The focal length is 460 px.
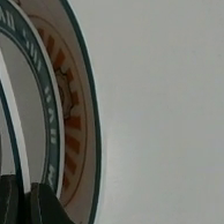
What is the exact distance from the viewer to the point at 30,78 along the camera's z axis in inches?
9.26

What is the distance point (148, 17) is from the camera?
18.49 inches

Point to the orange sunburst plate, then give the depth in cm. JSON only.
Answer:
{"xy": [78, 109], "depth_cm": 20.9}

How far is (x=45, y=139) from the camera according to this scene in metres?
0.224

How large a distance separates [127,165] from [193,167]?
73 millimetres

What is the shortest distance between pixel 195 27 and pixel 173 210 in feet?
0.620

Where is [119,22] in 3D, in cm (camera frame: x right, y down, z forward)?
(0.6, -8.7, 45.4)

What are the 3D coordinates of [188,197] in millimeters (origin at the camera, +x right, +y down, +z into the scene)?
(73, 84, 460)

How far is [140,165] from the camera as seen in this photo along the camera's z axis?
1.448ft

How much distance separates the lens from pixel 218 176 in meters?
0.479

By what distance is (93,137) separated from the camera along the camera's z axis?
201 mm

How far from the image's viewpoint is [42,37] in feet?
0.744

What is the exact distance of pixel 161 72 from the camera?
0.467 m

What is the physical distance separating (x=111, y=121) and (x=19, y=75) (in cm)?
20.0

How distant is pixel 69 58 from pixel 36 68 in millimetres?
27
